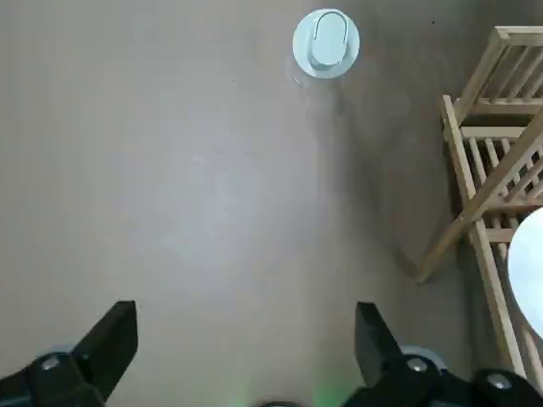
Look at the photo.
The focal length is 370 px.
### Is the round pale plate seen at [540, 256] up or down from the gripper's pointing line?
You'd move down.

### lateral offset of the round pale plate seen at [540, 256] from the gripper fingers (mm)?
My estimate is 314 millimeters right.

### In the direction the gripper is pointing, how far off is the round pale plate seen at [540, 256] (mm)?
That'd be 264 millimeters.

